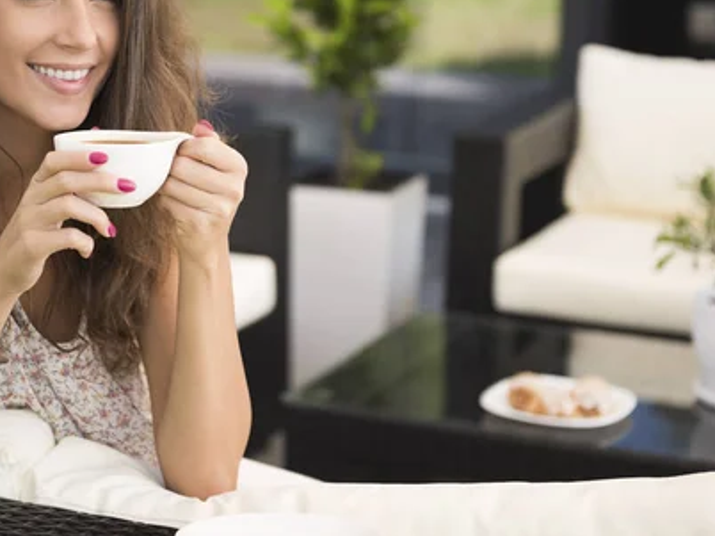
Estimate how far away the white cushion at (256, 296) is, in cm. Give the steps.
Endpoints: (234, 253), (239, 330)
Actual size ≈ 17.9 cm
Size in pixels = sqrt((239 - 234)^2 + (330 - 253)^2) = 77 px
Focal length ≈ 1550 px
Depth = focal length * actual size / size in pixels = 1550 * 17.9 / 77 = 360.3 cm
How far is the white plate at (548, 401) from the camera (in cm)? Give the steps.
Endpoints: (479, 397), (636, 407)
Actual size ≈ 28.4 cm
Size in pixels = sqrt((636 - 479)^2 + (407 - 397)^2) = 157 px
Depth = focal length * actual size / size in pixels = 1550 * 28.4 / 157 = 280.4 cm
